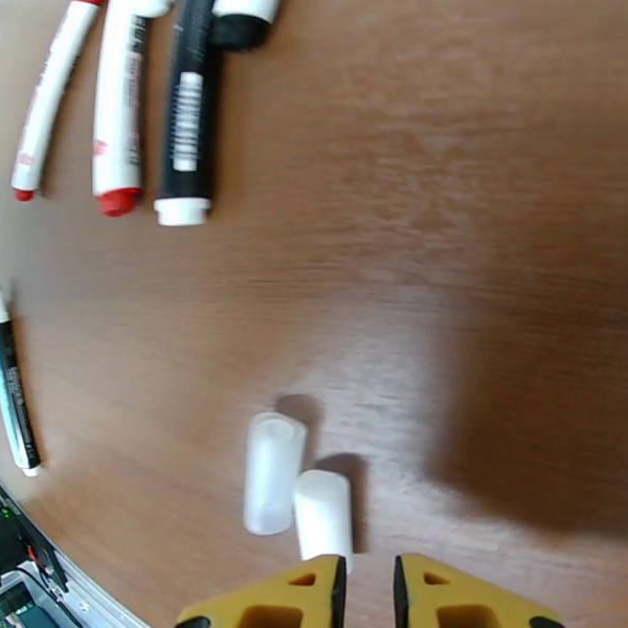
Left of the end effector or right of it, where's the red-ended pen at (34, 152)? left
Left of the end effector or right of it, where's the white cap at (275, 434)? left
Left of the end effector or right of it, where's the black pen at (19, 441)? left
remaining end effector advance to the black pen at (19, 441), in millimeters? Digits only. 107
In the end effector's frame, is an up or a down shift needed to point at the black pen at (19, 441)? down
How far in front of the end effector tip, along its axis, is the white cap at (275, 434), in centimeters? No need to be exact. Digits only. 4
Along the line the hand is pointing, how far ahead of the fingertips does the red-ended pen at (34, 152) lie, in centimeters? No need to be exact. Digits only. 11
